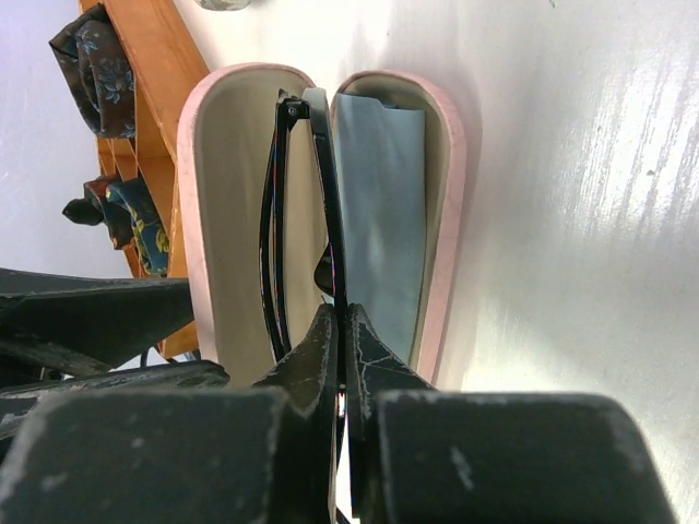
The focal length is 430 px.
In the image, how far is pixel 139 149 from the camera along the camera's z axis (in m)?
0.334

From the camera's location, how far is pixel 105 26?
0.293m

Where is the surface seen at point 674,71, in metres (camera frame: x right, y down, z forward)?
(0.069, -0.041, 0.090)

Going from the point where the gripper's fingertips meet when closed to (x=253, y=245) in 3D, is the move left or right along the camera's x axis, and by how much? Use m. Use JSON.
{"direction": "left", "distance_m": 0.034}

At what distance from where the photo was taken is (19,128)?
56.1cm

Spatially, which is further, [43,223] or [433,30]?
[43,223]

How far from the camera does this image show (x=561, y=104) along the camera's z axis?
0.361ft

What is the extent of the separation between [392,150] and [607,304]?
7.9cm

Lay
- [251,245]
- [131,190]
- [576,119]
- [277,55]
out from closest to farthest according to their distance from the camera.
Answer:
1. [576,119]
2. [251,245]
3. [277,55]
4. [131,190]

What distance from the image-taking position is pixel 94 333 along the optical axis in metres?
0.166

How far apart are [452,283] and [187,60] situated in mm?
254

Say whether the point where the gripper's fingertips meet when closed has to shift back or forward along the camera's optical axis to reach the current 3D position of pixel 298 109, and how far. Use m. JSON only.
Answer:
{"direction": "back", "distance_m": 0.033}

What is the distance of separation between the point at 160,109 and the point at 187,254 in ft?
0.541

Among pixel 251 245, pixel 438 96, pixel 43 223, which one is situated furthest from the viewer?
pixel 43 223

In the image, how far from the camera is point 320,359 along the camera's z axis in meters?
0.094

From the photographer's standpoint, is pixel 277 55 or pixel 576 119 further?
pixel 277 55

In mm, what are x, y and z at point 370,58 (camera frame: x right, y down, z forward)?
(8, -79, 163)

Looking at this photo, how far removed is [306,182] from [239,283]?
0.150ft

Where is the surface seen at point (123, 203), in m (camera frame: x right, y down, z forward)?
(-0.199, -0.053, 0.374)

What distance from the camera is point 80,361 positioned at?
0.570ft

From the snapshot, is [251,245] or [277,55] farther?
[277,55]

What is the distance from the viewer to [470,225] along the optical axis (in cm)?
14.5

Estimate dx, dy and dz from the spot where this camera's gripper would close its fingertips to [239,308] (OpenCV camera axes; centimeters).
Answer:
(-3.9, 0.0, 1.0)

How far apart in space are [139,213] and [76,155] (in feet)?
1.276

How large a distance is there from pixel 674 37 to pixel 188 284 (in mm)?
160

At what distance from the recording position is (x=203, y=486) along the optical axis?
30mm

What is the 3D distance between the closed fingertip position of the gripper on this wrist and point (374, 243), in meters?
0.027
